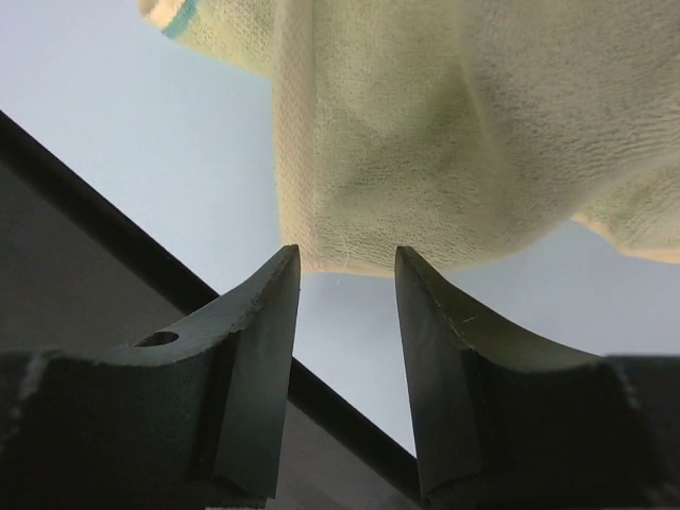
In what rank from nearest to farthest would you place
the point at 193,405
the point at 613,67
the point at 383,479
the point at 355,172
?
the point at 193,405 → the point at 613,67 → the point at 355,172 → the point at 383,479

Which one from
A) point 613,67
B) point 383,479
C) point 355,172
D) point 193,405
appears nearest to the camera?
point 193,405

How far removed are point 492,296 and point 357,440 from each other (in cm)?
10.5

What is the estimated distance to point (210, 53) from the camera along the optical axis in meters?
0.17

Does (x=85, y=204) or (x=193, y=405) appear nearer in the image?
(x=193, y=405)

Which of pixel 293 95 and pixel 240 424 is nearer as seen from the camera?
pixel 240 424

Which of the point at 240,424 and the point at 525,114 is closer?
the point at 240,424

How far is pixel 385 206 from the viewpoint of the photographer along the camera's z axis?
177mm

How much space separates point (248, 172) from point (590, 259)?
0.499 ft

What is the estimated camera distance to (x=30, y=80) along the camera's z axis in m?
0.19

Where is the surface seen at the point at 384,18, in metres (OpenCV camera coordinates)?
(0.014, -0.087, 0.156)

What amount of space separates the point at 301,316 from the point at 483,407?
5.72 inches

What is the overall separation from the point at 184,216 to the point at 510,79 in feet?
0.50

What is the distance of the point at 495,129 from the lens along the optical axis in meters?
0.16

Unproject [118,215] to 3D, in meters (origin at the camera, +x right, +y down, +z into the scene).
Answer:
(-0.114, -0.015, 0.201)

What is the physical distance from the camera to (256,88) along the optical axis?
6.84 inches

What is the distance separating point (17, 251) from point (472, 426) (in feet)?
0.79

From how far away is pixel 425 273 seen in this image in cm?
11.6

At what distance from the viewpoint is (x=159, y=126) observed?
0.607 feet

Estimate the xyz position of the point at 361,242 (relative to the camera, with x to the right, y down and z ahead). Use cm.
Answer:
(0.6, -0.1, 17.8)

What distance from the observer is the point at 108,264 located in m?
0.20

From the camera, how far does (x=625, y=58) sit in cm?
13.7

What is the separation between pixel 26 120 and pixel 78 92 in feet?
0.11
